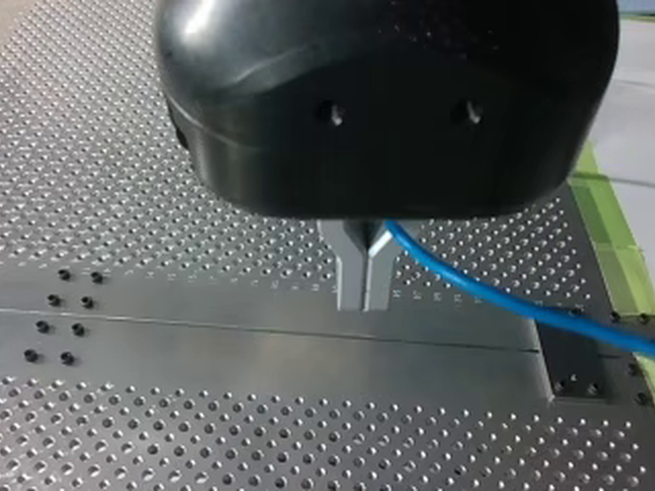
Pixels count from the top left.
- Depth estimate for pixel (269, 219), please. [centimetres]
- 65.8 cm
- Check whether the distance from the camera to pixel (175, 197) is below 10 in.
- No
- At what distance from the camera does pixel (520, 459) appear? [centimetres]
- 49.9 cm
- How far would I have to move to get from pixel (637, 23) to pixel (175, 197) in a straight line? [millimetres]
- 844 mm
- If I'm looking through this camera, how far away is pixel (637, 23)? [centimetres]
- 105.7 cm
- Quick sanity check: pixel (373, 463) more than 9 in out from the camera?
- Yes
